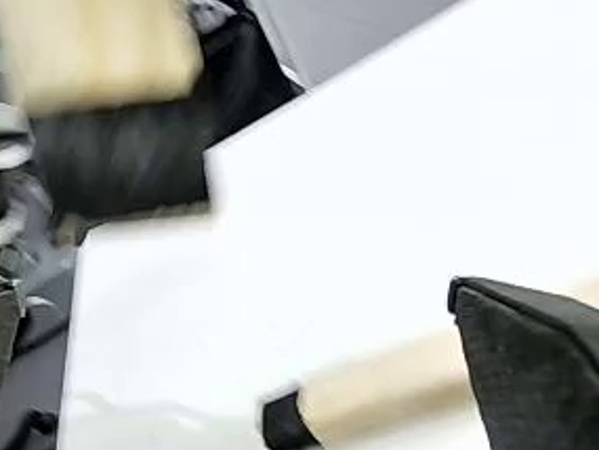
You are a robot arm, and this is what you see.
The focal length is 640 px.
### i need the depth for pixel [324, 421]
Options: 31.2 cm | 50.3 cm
31.2 cm

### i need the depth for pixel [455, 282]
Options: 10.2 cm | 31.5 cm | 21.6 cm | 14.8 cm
10.2 cm

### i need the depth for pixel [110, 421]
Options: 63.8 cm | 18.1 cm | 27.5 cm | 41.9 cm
41.9 cm

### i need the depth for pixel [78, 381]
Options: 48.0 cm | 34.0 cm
48.0 cm

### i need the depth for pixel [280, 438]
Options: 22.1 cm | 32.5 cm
32.5 cm

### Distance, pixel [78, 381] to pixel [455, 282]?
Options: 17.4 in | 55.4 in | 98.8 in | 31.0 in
17.4 in

